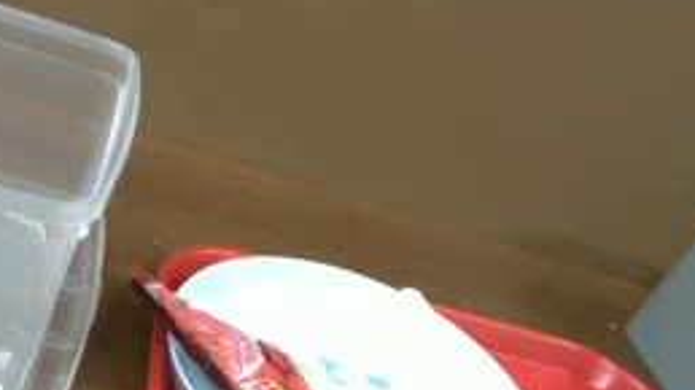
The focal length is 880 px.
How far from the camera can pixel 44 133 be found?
1.432 ft

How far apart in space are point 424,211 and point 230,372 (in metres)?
0.34

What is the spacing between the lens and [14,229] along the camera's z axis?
42.3 cm

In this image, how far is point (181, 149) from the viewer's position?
1.971 feet

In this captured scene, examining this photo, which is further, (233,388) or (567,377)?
(567,377)

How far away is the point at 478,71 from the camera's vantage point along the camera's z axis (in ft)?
2.05

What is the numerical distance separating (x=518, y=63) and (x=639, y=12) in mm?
85

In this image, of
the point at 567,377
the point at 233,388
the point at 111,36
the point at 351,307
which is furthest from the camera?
the point at 111,36

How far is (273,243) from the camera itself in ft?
1.75

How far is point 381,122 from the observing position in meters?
0.63

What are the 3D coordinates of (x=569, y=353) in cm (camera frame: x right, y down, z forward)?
(12.9, 9.4, 53.0)

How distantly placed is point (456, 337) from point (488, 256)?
185 millimetres

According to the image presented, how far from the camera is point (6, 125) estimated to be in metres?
0.43

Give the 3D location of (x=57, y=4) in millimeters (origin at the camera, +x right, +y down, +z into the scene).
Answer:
(-189, -124, 560)

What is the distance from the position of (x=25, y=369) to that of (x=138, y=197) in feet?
0.65

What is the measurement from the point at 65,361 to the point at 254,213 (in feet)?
0.73

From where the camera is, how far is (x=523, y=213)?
68.2 cm

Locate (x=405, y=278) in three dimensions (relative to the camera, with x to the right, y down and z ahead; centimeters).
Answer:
(3.5, 5.4, 56.2)

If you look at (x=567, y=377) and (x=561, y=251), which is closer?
(x=567, y=377)

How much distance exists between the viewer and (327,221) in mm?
590

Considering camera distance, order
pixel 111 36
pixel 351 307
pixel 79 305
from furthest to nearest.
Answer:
pixel 111 36
pixel 351 307
pixel 79 305

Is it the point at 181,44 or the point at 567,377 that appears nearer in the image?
the point at 567,377

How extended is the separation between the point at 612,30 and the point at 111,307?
15.63 inches
